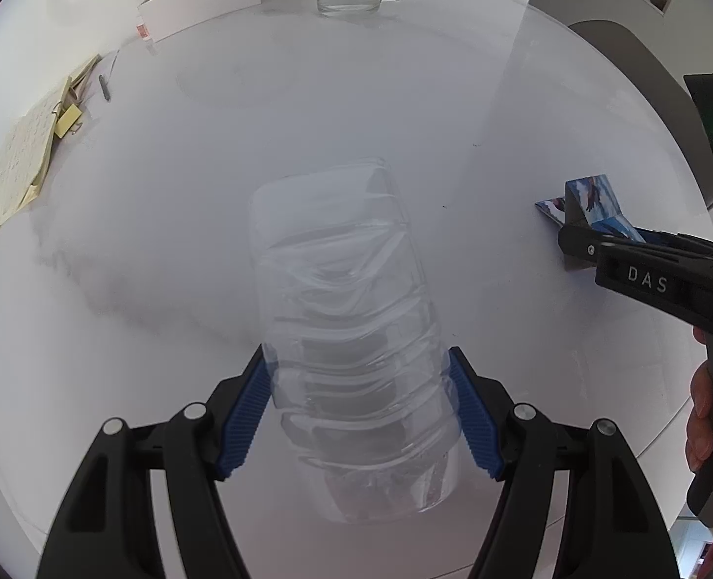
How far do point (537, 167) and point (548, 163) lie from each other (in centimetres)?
1.5

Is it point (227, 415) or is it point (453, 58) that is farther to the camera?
point (453, 58)

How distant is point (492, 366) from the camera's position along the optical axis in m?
0.157

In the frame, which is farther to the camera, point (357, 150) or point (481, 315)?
point (357, 150)

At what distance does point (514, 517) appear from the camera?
41 millimetres

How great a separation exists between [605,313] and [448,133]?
178 millimetres

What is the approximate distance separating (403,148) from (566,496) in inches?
10.72

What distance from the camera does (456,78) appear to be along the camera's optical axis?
0.221 m

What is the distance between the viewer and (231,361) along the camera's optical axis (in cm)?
15.9

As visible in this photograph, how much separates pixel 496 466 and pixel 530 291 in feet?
0.443

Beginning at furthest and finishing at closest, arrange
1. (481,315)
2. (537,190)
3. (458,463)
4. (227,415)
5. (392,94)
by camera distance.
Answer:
1. (392,94)
2. (537,190)
3. (481,315)
4. (458,463)
5. (227,415)

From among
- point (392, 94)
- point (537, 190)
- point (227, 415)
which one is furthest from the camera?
point (392, 94)

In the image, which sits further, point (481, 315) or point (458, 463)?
point (481, 315)

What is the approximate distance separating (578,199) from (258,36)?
367 millimetres

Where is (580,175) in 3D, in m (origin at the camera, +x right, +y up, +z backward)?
(0.193, 0.096, -0.193)

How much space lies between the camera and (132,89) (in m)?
0.239

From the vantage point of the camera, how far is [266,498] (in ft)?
0.450

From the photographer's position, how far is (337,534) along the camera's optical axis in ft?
0.431

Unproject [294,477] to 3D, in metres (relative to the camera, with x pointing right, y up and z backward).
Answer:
(-0.034, -0.104, -0.141)

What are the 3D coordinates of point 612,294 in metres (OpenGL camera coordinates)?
(0.191, -0.006, -0.166)

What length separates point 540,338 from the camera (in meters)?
0.160

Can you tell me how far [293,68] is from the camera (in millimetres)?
226

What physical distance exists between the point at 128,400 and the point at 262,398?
13.4 cm
